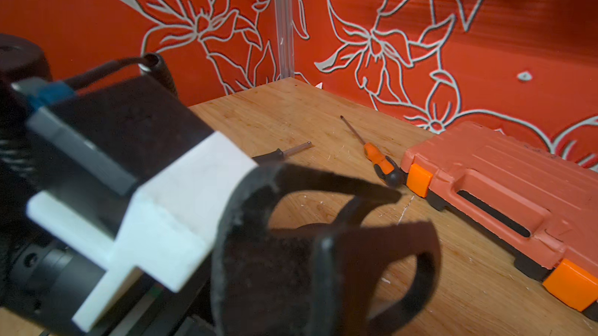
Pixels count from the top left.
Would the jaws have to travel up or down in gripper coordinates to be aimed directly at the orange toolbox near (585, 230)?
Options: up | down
down
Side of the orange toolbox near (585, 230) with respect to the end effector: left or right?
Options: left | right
right
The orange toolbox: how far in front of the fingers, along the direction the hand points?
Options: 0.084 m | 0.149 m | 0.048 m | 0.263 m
0.149 m
